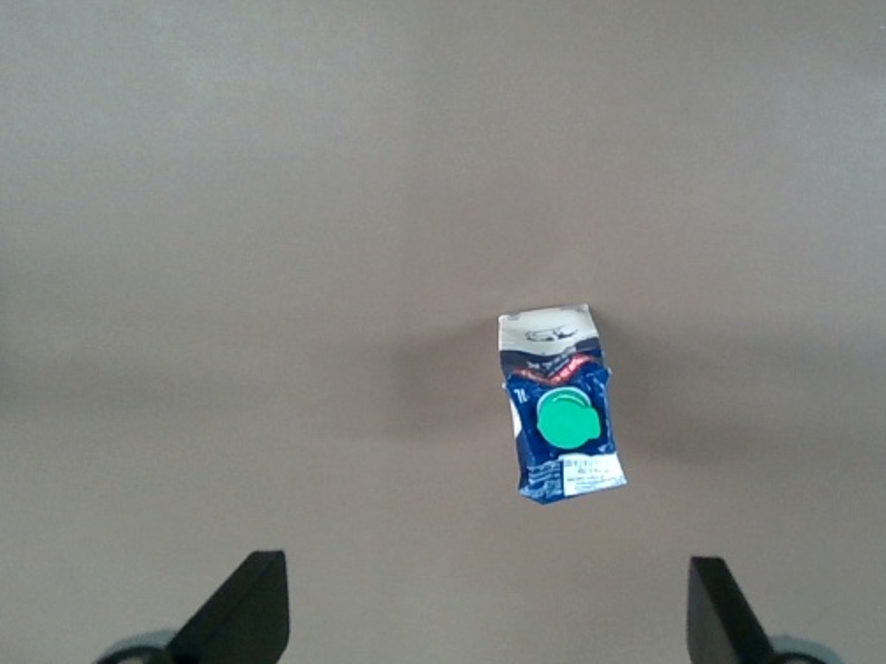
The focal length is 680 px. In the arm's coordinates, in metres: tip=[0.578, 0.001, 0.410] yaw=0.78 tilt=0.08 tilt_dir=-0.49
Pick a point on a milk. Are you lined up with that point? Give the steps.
Milk: pixel (561, 405)
Spot straight below the gripper: (509, 302)
Gap right in the picture ≈ 0.030 m
Gap up in the picture ≈ -0.027 m
Picture right, in the arm's axes = (cos(yaw), sin(yaw)) = (cos(0.78), sin(0.78)) = (0.711, 0.703)
Picture up, in the arm's axes = (-sin(yaw), cos(yaw)) = (-0.703, 0.711)
Move = gap right × picture right + gap up × picture up = 0.030 × (0.711, 0.703) + (-0.027) × (-0.703, 0.711) = (0.040, 0.002) m
New position = tip + move = (0.578, 0.001) + (0.040, 0.002) = (0.618, 0.003) m
Distance to move = √(0.040² + 0.002²) = 0.040 m
Lined up (within 0.02 m)? 0.040 ≥ 0.02, so no
